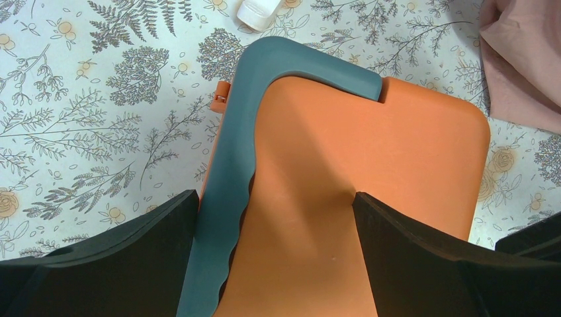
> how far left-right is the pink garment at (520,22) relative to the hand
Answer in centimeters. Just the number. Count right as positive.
23.2
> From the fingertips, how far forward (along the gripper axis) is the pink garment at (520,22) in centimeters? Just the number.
19.6
